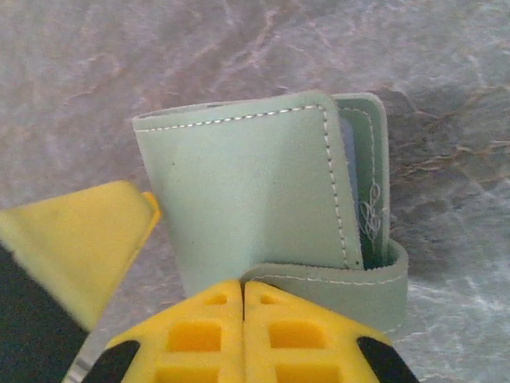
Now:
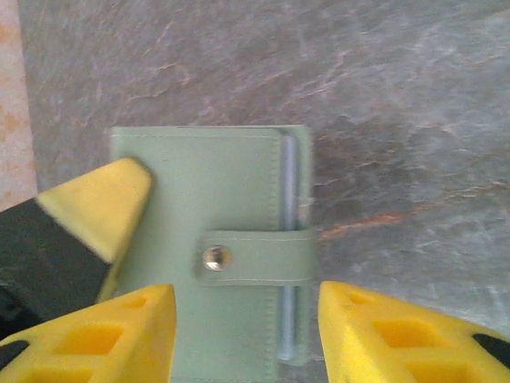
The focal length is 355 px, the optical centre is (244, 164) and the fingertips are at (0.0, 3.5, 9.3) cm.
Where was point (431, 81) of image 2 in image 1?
[373, 32]
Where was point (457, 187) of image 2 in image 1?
[416, 160]
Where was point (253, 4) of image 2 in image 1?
out of view
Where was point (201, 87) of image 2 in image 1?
[131, 76]
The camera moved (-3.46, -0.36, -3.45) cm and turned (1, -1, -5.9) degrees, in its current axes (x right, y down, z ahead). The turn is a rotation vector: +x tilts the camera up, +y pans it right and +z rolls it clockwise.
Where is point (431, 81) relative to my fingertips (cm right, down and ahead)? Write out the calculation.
Same point in image 1: (373, 32)
Lens distortion: small
Without the rotation = (373, 32) rotated by (-1, 1, 5.9) degrees = (392, 52)
Shift in x = 392 - 431 = -39 px
Pixels from centre = 392 - 244 = 148 px
Depth = (focal length * move right - pixels from centre * move ahead) / shift = (355 * (-3.46) - 148 * (-3.45)) / (-39) = (-1228.3 - (-510.6)) / (-39) = -717.7 / (-39) = 18.4 cm
Right of the camera = (x - centre x) * depth / focal length = (431 - 244) * 18.4 / 355 = 9.7 cm
Down from the camera = (y - centre y) * depth / focal length = (81 - 164) * 18.4 / 355 = -4.3 cm
From the fingertips = (right, down, depth) - fingertips = (9.7, -4.3, 18.4) - (0.0, 3.5, 9.3) = (9.7, -7.8, 9.1) cm
Would closing now pinch that exact spot? no
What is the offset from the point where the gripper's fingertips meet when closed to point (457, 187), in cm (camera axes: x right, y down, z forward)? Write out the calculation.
Same point in image 1: (416, 160)
Lens distortion: small
Without the rotation = (416, 160) rotated by (-1, 1, 5.9) degrees = (423, 184)
Shift in x = 423 - 457 = -34 px
Pixels from centre = 423 - 244 = 179 px
Depth = (focal length * move right - pixels from centre * move ahead) / shift = (355 * (-3.46) - 179 * (-3.45)) / (-34) = (-1228.3 - (-617.55)) / (-34) = -610.75 / (-34) = 18.0 cm
Right of the camera = (x - centre x) * depth / focal length = (457 - 244) * 18.0 / 355 = 10.8 cm
Down from the camera = (y - centre y) * depth / focal length = (187 - 164) * 18.0 / 355 = 1.2 cm
From the fingertips = (right, down, depth) - fingertips = (10.8, 1.2, 18.0) - (0.0, 3.5, 9.3) = (10.8, -2.3, 8.7) cm
Would closing now pinch that exact spot? no
